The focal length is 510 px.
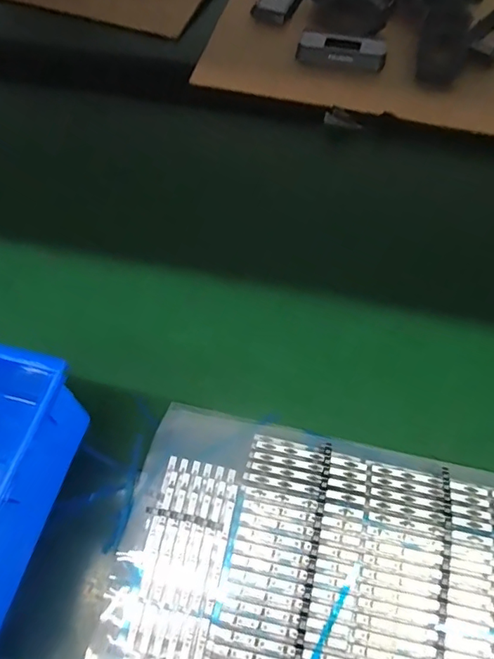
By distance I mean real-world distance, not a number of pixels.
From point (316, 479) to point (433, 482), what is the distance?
62 mm

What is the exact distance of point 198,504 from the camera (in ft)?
0.85

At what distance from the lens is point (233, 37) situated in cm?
45.3

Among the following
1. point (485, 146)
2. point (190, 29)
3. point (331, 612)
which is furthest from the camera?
point (190, 29)

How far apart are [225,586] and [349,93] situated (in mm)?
371

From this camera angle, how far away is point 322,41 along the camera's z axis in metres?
0.43

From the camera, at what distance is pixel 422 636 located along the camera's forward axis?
233mm

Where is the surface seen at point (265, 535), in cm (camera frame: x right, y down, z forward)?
(0.9, 10.4, 25.4)

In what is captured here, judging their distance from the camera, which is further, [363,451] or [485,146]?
[485,146]

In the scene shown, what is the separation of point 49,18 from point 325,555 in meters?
0.53

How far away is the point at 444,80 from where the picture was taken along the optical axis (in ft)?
1.37

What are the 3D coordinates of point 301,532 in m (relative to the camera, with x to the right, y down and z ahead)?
(0.028, 0.102, 0.252)

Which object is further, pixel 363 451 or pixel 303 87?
pixel 303 87

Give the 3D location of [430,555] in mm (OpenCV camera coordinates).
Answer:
(90, 111, 245)

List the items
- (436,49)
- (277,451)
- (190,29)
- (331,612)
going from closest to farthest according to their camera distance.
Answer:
(331,612) < (277,451) < (436,49) < (190,29)

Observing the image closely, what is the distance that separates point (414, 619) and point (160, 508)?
0.439 ft

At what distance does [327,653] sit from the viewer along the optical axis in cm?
23.2

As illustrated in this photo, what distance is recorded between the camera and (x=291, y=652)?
23.2 centimetres

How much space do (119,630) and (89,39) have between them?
0.48m

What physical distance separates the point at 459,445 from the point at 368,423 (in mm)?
55

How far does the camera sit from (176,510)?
25.9 cm

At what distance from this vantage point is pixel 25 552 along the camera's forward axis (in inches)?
9.86
